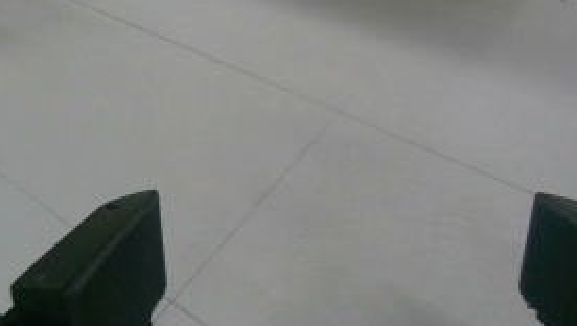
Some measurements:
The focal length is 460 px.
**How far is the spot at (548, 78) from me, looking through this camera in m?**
The camera is 0.183 meters from the spot at (548, 78).

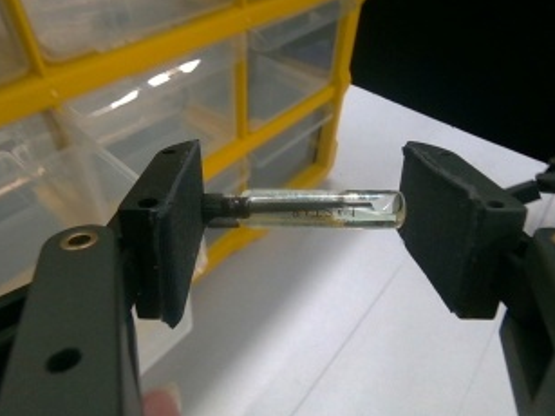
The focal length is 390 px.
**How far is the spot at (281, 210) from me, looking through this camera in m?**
The camera is 0.092 meters from the spot at (281, 210).

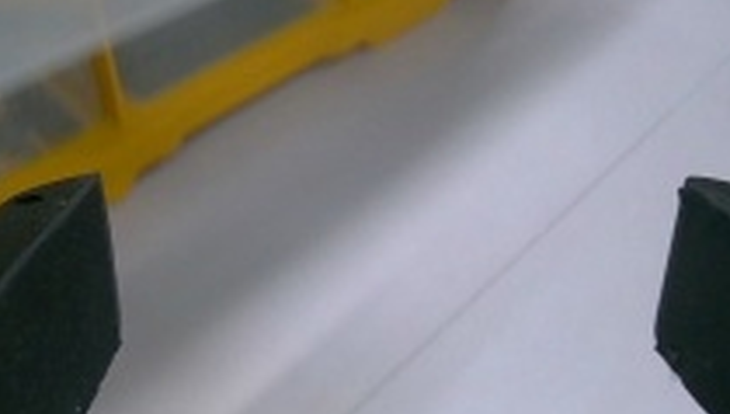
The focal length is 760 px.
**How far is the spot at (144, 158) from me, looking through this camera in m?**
The camera is 0.285 meters from the spot at (144, 158).

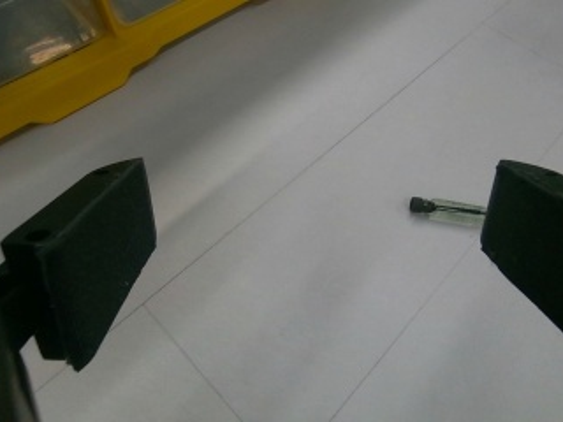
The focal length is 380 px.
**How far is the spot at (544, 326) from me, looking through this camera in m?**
The camera is 0.175 meters from the spot at (544, 326).

